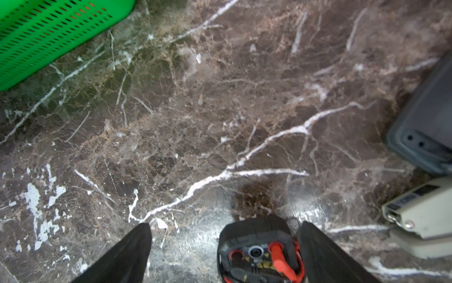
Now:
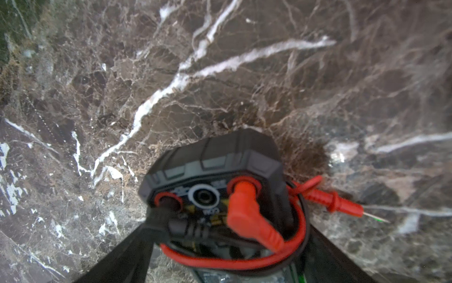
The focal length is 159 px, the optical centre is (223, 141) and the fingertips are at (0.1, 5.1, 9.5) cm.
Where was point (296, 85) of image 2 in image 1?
[290, 190]
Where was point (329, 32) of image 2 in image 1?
[306, 170]
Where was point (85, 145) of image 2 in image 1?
[143, 200]
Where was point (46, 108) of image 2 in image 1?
[119, 170]
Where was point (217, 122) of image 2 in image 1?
[245, 201]
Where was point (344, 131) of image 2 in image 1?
[314, 218]
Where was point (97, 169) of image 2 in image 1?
[146, 219]
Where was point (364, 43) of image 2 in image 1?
[321, 178]
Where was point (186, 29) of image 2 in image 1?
[234, 150]
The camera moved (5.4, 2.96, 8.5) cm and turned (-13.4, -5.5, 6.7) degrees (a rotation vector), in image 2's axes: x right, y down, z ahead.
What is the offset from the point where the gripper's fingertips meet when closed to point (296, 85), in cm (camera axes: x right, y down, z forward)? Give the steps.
Same point in image 1: (290, 190)
Lens distortion: small, but non-square pixels can throw off triangulation
Estimated depth: about 9.2 cm
Right of the camera: about 4.2 cm
Down from the camera: about -3.0 cm
Offset = (right, down, depth) - fingertips = (4.2, -3.0, 9.2) - (0.1, 5.1, 9.5) = (4.1, -8.1, -0.3) cm
If I closed now, would that point be between the fingertips? no
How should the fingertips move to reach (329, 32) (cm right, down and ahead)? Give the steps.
Same point in image 1: (306, 170)
Lens distortion: small, but non-square pixels can throw off triangulation
Estimated depth: about 8.2 cm
Right of the camera: about 5.5 cm
Down from the camera: about -5.3 cm
Offset = (right, down, depth) - fingertips = (5.5, -5.3, 8.2) - (0.1, 5.1, 9.5) = (5.4, -10.4, -1.3) cm
If I closed now, would that point be between the fingertips? no
